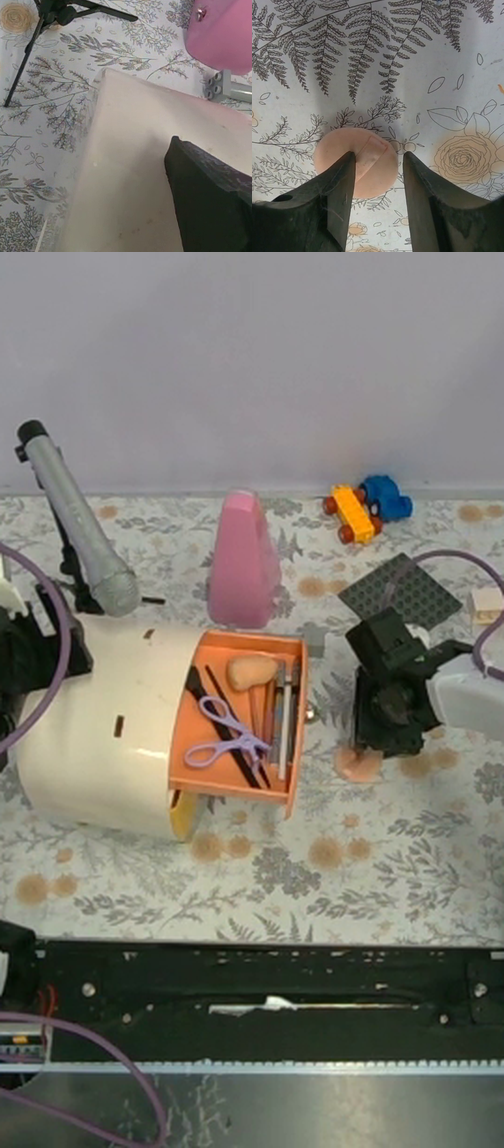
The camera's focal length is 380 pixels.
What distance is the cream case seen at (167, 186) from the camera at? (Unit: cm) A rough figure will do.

15 centimeters

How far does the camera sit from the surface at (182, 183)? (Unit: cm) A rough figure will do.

13 centimeters

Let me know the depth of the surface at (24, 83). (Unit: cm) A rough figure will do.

40 centimeters

